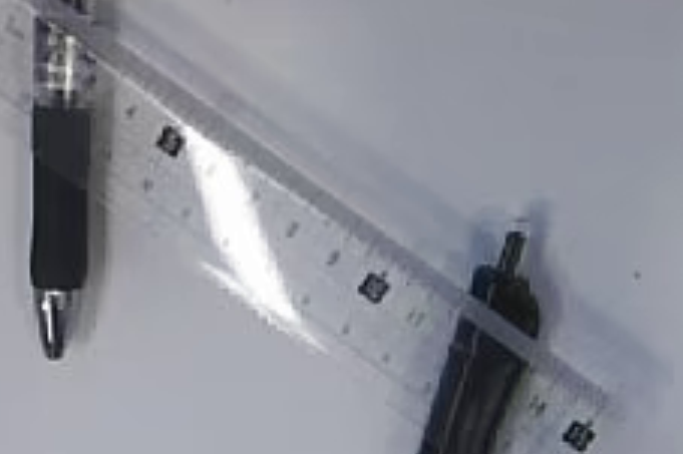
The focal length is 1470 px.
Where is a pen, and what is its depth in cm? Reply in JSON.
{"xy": [476, 374], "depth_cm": 29.0}
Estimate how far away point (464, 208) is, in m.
0.296
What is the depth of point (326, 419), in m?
0.311
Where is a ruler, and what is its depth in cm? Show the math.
Pixel: (191, 163)
Edges: (222, 281), (311, 164)
Span in the image = sqrt((311 - 222)**2 + (281 - 164)**2) = 147 px
Actual span ~ 3.0 cm
Depth = focal length * actual span / span in the image = 1470 * 3.0 / 147 = 30.0 cm
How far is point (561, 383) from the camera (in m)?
0.289
